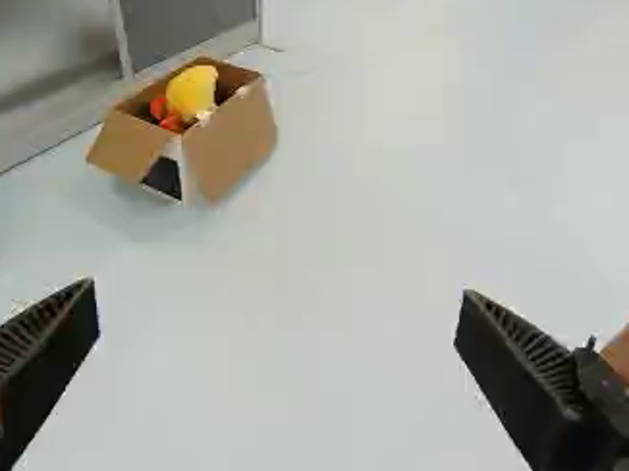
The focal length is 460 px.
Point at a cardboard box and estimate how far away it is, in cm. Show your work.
Position in the image: (205, 161)
Edges: (129, 98), (262, 160)
Span in the image = √((262 - 129)² + (160 - 98)²) = 147 px
Physical span ≈ 49.1 cm
Distance = focal length · physical span / span in the image = 460 · 49.1 / 147 = 153.6 cm
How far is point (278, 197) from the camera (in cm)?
154.9
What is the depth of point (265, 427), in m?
0.98
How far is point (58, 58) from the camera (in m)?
1.61
